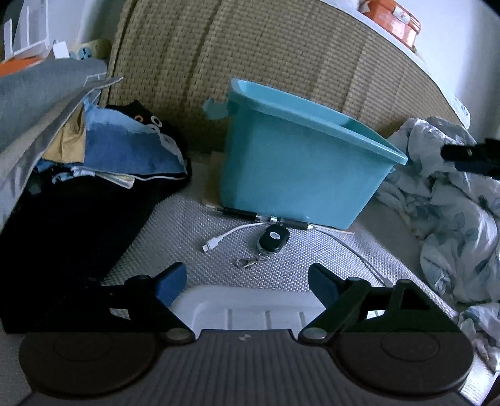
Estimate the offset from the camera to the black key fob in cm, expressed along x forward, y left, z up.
(27.8, -3.4, -3.4)
